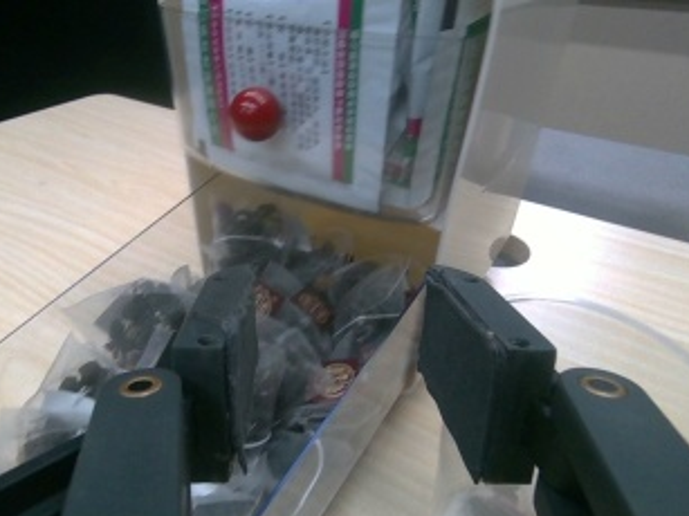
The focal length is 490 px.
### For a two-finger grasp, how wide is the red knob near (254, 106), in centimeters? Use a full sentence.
The true width of the red knob near (254, 106) is 1.7 cm.

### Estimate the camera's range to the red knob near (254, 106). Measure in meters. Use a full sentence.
The estimated depth of the red knob near (254, 106) from the camera is 0.155 m.

